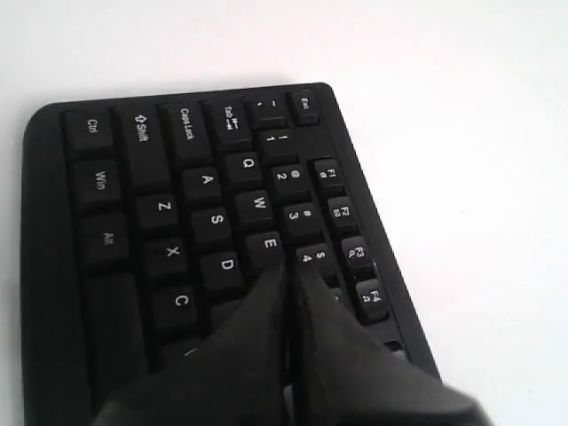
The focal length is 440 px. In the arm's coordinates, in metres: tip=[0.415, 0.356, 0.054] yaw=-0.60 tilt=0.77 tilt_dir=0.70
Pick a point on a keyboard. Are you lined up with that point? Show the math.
Keyboard: pixel (161, 200)
Spot straight below the gripper: (241, 335)
Gap right in the image ≈ -0.038 m
Gap up in the image ≈ 0.049 m
Image right, in the arm's axes = (cos(yaw), sin(yaw)) = (cos(-0.60), sin(-0.60)) = (0.825, -0.565)
Image up, in the arm's axes = (-sin(yaw), cos(yaw)) = (0.565, 0.825)
Move = gap right × image right + gap up × image up = -0.038 × (0.825, -0.565) + 0.049 × (0.565, 0.825) = (-0.004, 0.062) m
Goal = tip + move = (0.415, 0.356) + (-0.004, 0.062) = (0.411, 0.418) m
Distance to move = √((-0.004)² + 0.062²) = 0.062 m
Lined up (within 0.02 m)? 0.062 ≥ 0.02, so no
